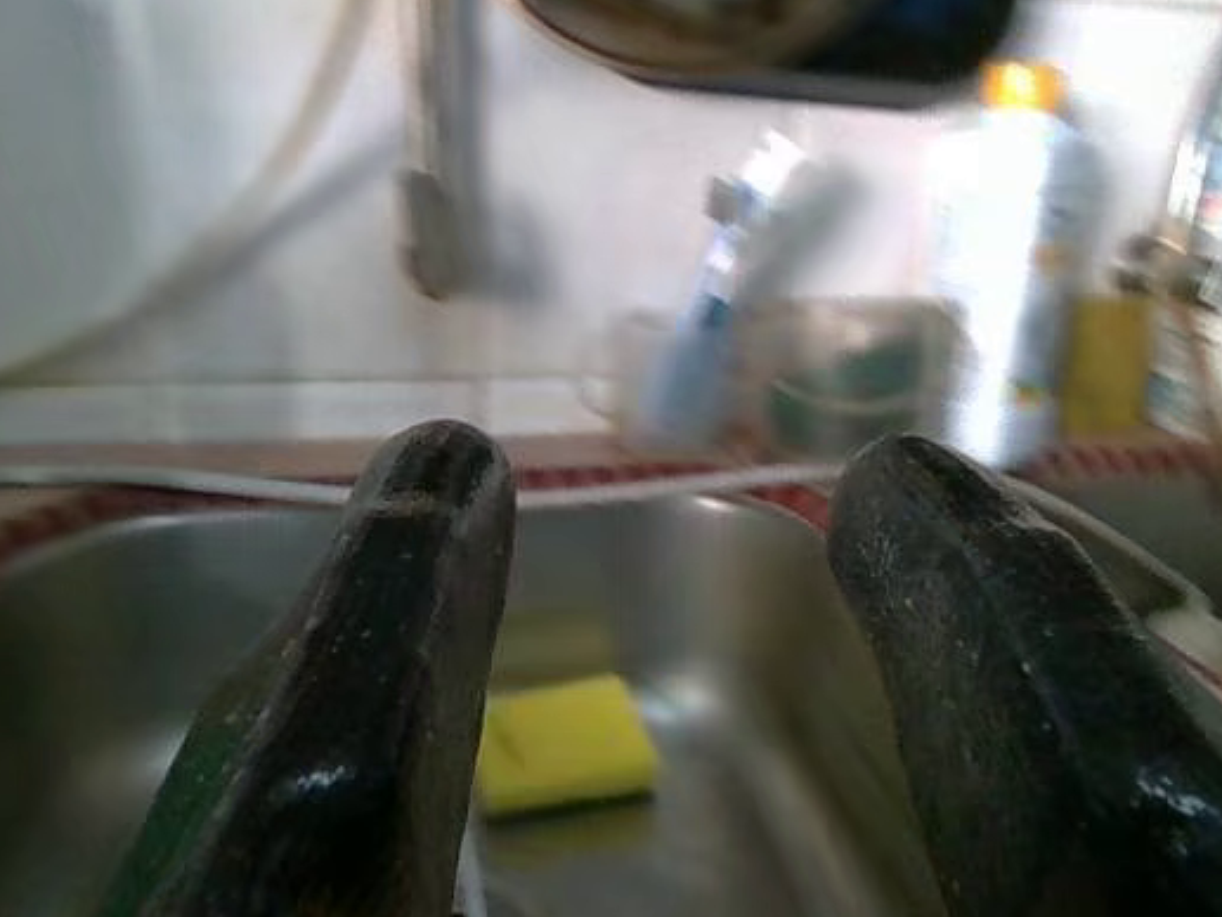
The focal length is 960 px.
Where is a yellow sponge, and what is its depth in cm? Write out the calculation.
Location: (566, 743)
Opposite edges: (553, 686), (572, 803)
Size in pixels = sqrt((572 - 553)^2 + (803 - 686)^2) = 119 px
True size: about 6.7 cm
Distance = focal length * true size / size in pixels = 960 * 6.7 / 119 = 54.1 cm
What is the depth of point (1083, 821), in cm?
5.9
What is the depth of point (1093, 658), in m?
0.065
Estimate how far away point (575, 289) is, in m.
0.586
